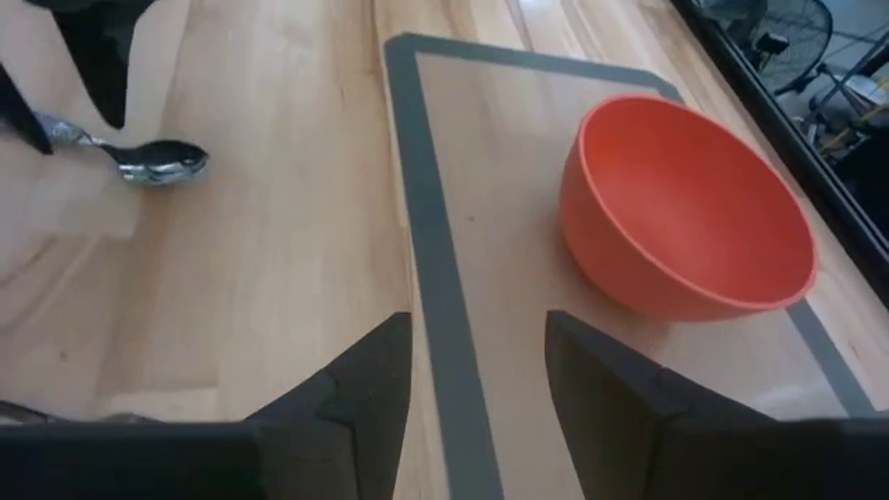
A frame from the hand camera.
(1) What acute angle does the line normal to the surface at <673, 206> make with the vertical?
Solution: about 52 deg
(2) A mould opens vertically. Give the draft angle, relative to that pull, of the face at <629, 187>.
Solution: about 44 deg
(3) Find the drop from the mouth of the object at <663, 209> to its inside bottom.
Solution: about 6.8 cm
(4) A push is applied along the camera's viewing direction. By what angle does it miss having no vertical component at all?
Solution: about 54 deg
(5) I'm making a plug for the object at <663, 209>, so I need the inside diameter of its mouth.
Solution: about 14.1 cm
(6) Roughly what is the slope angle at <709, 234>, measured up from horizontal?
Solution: about 60 deg
